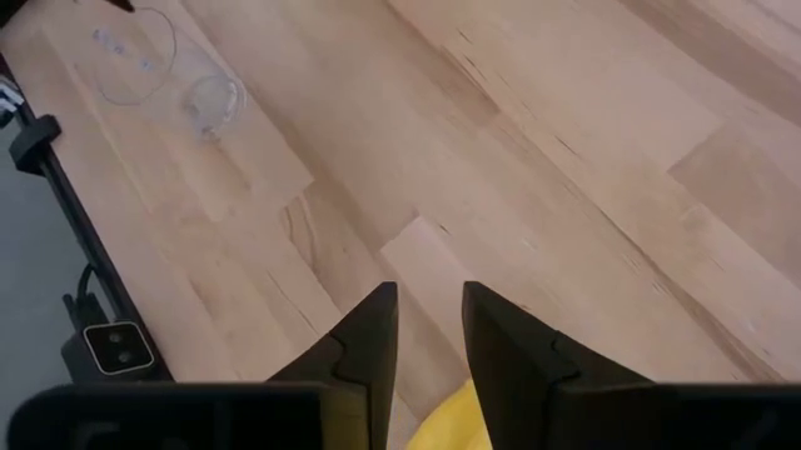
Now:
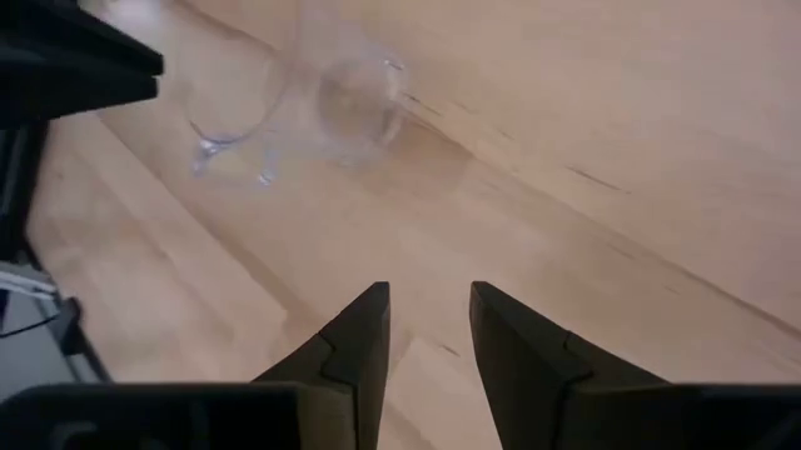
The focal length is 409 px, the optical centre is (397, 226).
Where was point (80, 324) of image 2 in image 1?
[52, 144]
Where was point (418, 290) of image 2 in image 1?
[432, 186]
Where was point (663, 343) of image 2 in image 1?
[577, 247]
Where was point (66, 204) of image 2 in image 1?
[74, 27]
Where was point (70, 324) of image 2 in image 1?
[42, 139]
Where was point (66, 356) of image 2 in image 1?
[18, 170]
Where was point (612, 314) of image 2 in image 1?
[554, 226]
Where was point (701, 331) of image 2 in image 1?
[598, 244]
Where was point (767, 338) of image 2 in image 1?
[627, 253]
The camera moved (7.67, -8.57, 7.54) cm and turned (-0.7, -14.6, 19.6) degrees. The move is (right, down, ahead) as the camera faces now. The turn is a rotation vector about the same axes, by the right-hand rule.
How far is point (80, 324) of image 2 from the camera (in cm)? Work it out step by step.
Same point in image 1: (52, 144)
Lens distortion: small
Corrected for the turn = (52, 144) rotated by (0.7, 14.6, -19.6) degrees = (193, 238)
Shift in x = 193 - 80 = 113 px
Pixels from centre = 193 - 397 = -204 px
Depth = (focal length * move right - pixels from centre * move ahead) / shift = (409 * 7.67 - (-204) * 7.54) / 113 = (3137.03 - (-1538.16)) / 113 = 4675.19 / 113 = 41.4 cm
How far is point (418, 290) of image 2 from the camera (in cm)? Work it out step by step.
Same point in image 1: (432, 186)
Lens distortion: small
Corrected for the turn = (432, 186) rotated by (0.7, 14.6, -19.6) degrees = (522, 151)
Shift in y = 151 - 290 = -139 px
Pixels from centre = 151 - 226 = -75 px
Depth = (focal length * move down - pixels from centre * move ahead) / shift = (409 * (-8.57) - (-75) * 7.54) / (-139) = (-3505.13 - (-565.5)) / (-139) = -2939.63 / (-139) = 21.1 cm
